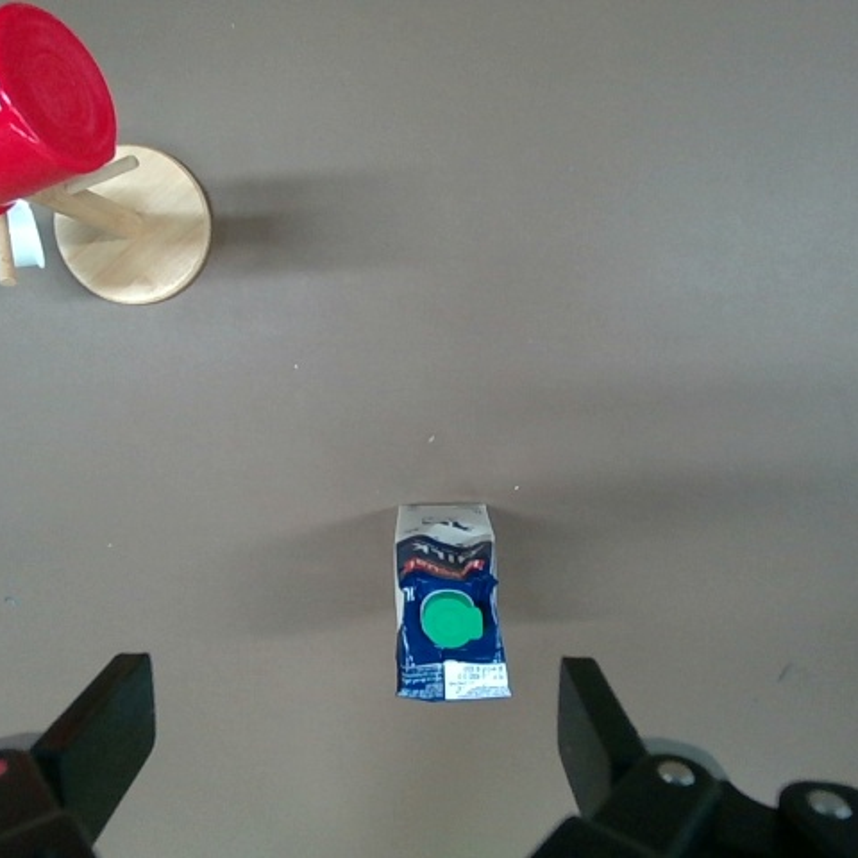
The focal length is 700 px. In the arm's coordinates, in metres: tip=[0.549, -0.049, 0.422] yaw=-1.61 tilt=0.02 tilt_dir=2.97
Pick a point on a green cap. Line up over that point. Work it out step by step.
Green cap: at (451, 617)
Where the gripper would land: (389, 452)
Error right in the image ≈ 0.039 m
Error up in the image ≈ -0.070 m
Image right, in the arm's axes = (cos(yaw), sin(yaw)) = (cos(-1.61), sin(-1.61)) = (-0.039, -0.999)
Image up, in the arm's axes = (-sin(yaw), cos(yaw)) = (0.999, -0.039)
Move = error right * image right + error up * image up = 0.039 * (-0.039, -0.999) + (-0.070) * (0.999, -0.039) = (-0.071, -0.036) m
New position = tip + move = (0.549, -0.049) + (-0.071, -0.036) = (0.478, -0.085) m
Length of the move = sqrt((-0.071)^2 + (-0.036)^2) = 0.080 m
Lined up already (within 0.02 m)? 0.080 >= 0.02, so no
